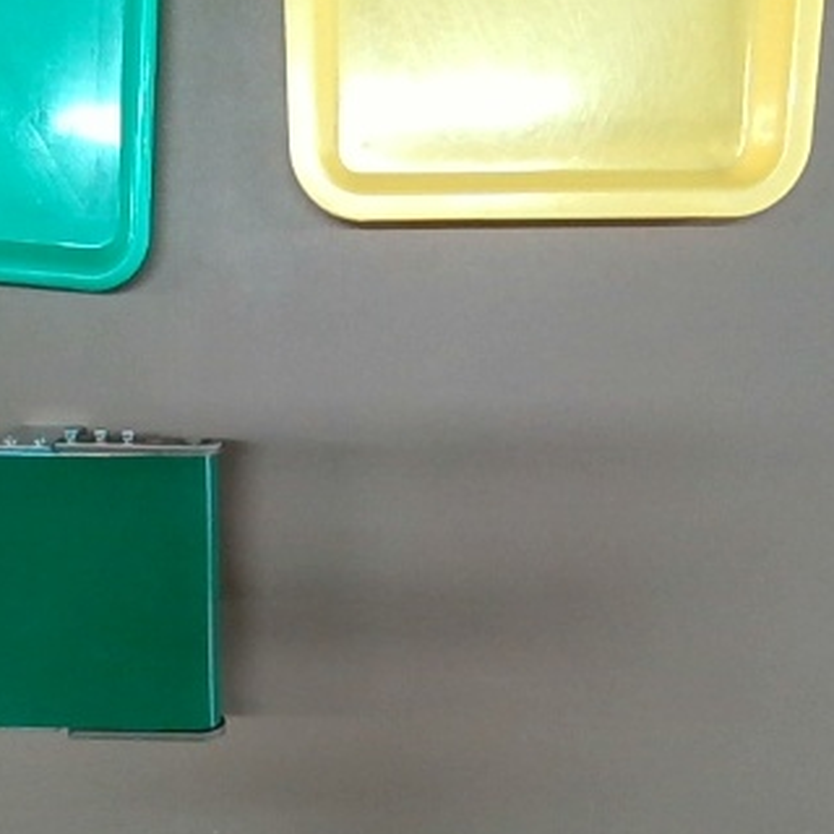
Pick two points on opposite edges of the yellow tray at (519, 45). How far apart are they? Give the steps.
Real size ≈ 26.6 cm
Edge pixels: (287, 48), (817, 48)
Size in the image = 817 - 287 = 530 px
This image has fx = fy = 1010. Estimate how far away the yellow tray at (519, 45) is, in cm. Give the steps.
Distance from the camera = focal length * real size / size in the image = 1010 * 26.6 / 530 = 50.7 cm
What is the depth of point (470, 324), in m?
0.555
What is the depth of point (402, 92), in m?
0.527
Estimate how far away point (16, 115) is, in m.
0.529
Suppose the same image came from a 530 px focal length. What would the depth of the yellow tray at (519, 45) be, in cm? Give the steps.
Distance from the camera = focal length * real size / size in the image = 530 * 26.6 / 530 = 26.6 cm
